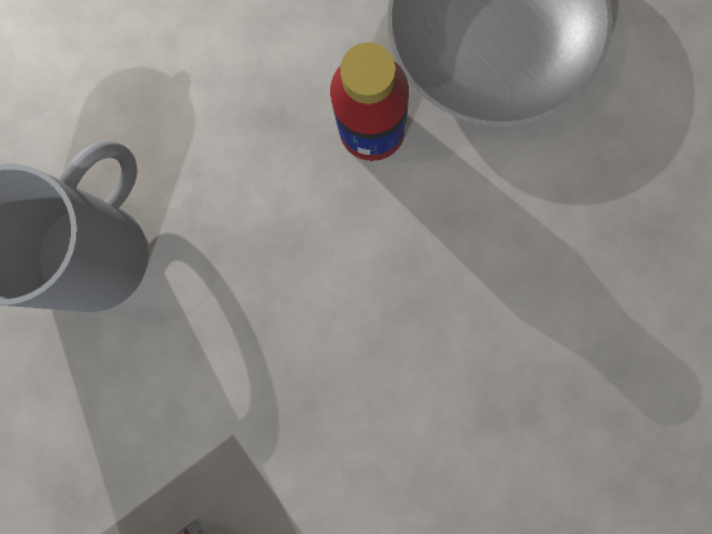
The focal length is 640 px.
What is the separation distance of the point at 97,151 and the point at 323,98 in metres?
0.158

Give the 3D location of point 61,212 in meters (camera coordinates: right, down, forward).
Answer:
(-0.201, -0.037, 0.440)

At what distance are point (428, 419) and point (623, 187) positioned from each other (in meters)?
0.208

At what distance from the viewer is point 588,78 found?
0.409 m

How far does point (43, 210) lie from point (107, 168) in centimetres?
5.3

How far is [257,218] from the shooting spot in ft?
1.455

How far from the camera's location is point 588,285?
16.81 inches

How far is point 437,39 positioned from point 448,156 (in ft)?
0.276

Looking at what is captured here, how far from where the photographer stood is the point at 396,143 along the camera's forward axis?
42.6cm

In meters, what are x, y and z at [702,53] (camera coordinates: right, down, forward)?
(0.245, -0.151, 0.440)

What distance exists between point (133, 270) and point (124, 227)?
3.0 cm

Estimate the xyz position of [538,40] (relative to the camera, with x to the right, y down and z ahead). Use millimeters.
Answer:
(129, -159, 443)

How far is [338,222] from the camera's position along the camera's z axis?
440mm

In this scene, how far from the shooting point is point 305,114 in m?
0.450

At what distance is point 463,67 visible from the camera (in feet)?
1.455

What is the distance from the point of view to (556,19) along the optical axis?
0.441 metres

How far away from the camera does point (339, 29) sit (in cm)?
45.5
